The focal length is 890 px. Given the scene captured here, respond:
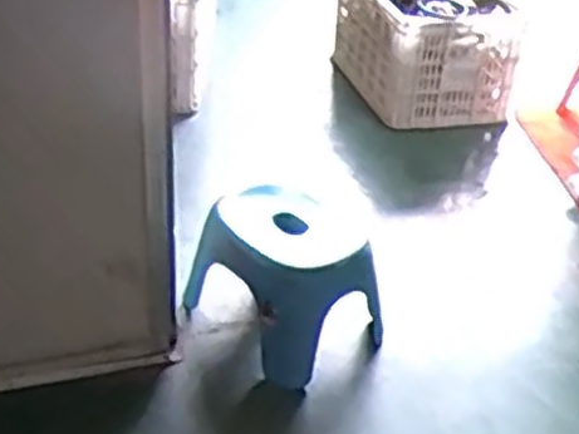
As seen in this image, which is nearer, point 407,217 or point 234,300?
point 234,300

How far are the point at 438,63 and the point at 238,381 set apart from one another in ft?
2.857

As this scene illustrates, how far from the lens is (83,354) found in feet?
4.023

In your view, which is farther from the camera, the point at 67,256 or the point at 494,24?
the point at 494,24

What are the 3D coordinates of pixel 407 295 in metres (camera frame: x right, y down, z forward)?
(0.198, 0.131, 1.481)

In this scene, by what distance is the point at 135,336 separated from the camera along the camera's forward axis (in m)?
1.226

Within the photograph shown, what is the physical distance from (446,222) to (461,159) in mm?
189

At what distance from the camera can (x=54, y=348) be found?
1.203 metres

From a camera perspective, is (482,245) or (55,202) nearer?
(55,202)

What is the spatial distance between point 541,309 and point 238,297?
0.544 meters

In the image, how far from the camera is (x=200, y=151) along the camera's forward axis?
1.766 meters

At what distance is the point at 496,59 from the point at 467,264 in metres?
0.516

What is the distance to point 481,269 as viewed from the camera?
161.0 cm

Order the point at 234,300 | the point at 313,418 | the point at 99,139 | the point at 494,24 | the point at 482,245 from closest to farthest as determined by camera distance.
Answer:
the point at 99,139 → the point at 313,418 → the point at 234,300 → the point at 482,245 → the point at 494,24

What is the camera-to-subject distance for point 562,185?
1784 mm

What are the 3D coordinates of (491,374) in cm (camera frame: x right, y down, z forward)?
(30.6, 23.8, 134.3)

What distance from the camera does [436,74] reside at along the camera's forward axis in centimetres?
184.7

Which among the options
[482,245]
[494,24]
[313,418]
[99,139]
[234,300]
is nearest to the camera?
[99,139]

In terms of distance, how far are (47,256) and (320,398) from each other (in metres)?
0.443

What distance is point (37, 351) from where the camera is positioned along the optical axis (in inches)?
47.18

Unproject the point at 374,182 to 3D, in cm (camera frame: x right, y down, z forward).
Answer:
(17.0, -6.9, 175.4)

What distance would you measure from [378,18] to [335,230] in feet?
2.375

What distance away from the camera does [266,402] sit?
1263mm
